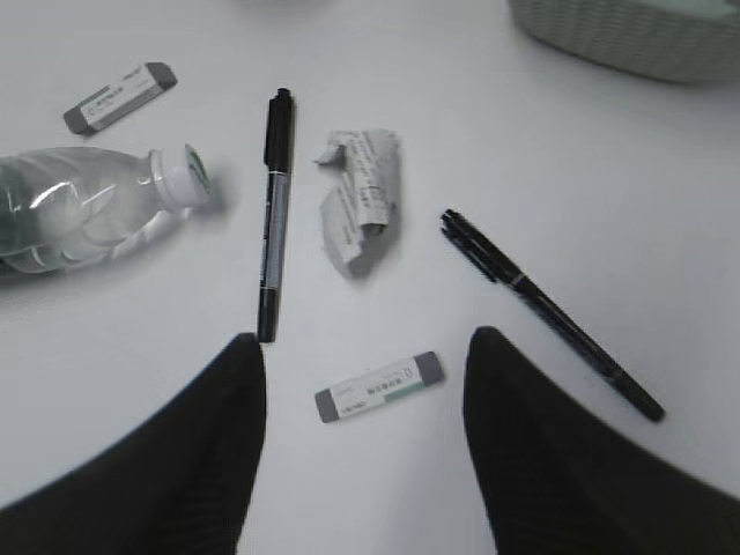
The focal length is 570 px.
Give me the fingertip distance to the paper @ column 364, row 200. (in mm)
147 mm.
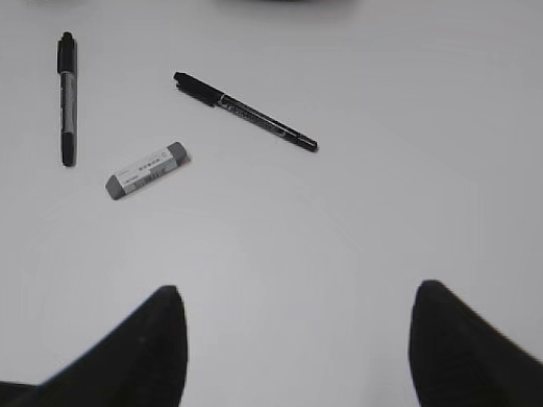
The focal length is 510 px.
Give me the fingertip distance to the eraser. (in mm)
296 mm.
